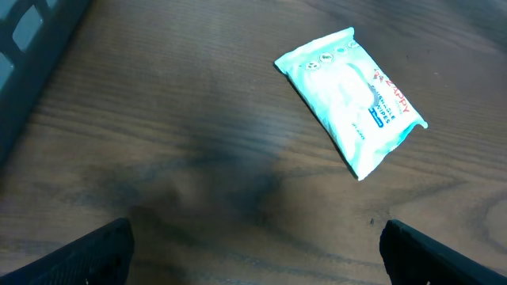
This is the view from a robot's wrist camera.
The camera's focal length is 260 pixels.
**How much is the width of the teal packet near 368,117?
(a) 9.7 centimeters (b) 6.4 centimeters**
b

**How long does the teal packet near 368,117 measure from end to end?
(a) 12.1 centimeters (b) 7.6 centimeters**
a

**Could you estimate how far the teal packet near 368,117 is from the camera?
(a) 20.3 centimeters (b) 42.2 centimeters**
a

